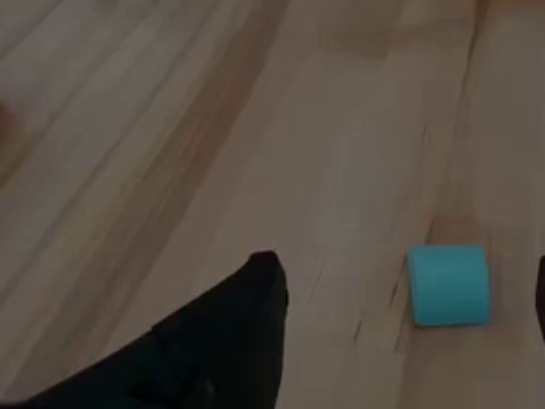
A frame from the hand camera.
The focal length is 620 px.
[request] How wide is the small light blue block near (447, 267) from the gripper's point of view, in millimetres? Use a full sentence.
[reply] The small light blue block near (447, 267) is roughly 31 mm across.
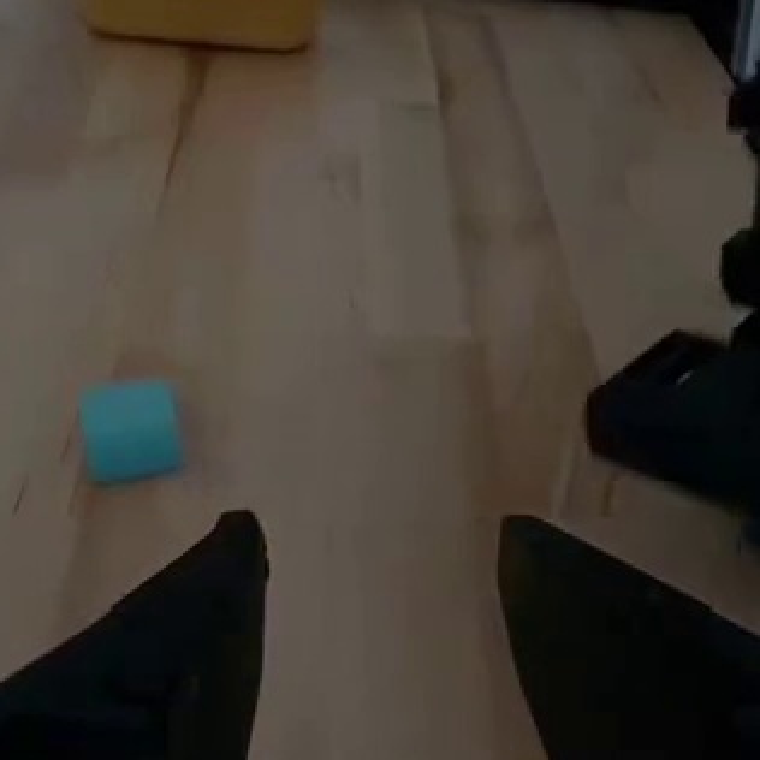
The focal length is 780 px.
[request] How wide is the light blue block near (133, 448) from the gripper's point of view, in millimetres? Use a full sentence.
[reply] The light blue block near (133, 448) is roughly 29 mm across.
